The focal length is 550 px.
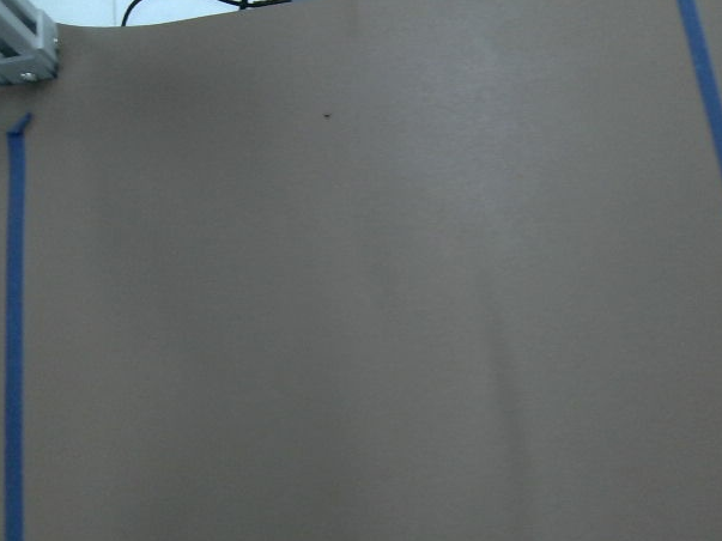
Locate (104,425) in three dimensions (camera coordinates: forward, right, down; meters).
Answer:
(0.296, -0.136, 0.083)

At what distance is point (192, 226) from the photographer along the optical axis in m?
0.316

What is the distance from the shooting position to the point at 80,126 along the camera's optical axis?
33.4 cm

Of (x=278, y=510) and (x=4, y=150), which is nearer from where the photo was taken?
(x=278, y=510)

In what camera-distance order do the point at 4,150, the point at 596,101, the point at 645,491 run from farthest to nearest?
the point at 4,150 → the point at 596,101 → the point at 645,491

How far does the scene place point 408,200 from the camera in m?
0.309

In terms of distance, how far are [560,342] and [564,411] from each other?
3.4 cm

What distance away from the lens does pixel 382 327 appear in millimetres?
295

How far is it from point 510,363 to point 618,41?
0.648 ft

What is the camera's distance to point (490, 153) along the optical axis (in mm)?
310

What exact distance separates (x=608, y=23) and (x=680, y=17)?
0.041 m

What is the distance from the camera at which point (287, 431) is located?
0.288 metres

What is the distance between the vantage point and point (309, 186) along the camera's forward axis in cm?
31.5

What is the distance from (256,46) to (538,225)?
0.648 ft

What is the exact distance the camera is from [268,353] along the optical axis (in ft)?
0.975

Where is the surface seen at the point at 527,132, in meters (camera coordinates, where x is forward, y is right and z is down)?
(0.311, 0.094, -0.078)

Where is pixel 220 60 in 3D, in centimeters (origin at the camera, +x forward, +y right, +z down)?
(33.6, -8.4, -12.7)

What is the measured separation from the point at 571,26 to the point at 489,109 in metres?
0.072

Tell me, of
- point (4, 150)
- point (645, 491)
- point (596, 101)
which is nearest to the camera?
point (645, 491)

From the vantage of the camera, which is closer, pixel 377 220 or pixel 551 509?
pixel 551 509

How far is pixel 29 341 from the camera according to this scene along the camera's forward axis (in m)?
0.310

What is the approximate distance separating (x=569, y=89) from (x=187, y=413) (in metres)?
0.277

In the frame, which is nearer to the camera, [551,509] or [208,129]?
[551,509]
